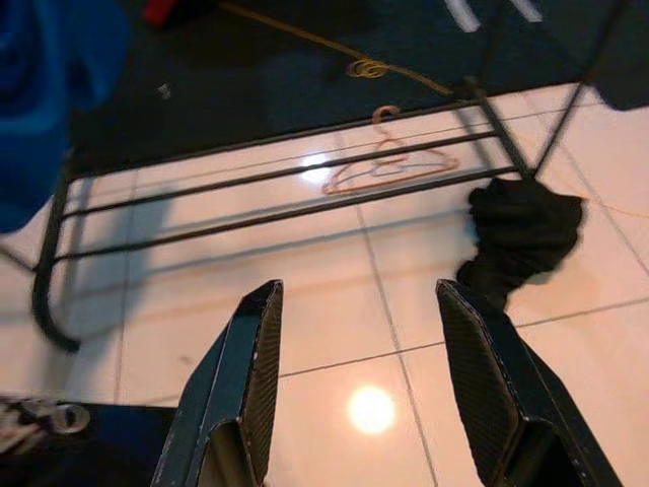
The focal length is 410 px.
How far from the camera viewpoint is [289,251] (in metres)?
0.935

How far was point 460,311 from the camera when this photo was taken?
0.094 m

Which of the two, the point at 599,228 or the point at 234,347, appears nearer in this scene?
the point at 234,347

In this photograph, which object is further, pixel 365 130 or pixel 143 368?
pixel 365 130

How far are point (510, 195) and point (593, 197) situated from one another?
342 mm

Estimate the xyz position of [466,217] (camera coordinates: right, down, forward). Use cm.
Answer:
(33.0, -4.4, 96.8)

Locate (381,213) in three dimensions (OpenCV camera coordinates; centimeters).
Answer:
(12.8, -5.4, 97.9)

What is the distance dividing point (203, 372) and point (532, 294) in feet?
3.112

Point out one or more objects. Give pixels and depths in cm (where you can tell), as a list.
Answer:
- small black cloth (522, 233): 83.4 cm
- pink hanger (390, 167)

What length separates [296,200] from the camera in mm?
1007

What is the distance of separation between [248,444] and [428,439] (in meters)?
0.780

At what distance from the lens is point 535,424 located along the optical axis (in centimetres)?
6.6

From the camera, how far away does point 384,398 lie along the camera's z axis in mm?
780

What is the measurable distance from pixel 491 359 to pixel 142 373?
0.875 m

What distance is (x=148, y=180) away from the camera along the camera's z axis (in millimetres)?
1064

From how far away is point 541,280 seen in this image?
910 mm

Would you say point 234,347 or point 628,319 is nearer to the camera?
point 234,347

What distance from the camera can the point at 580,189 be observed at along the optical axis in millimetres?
1038
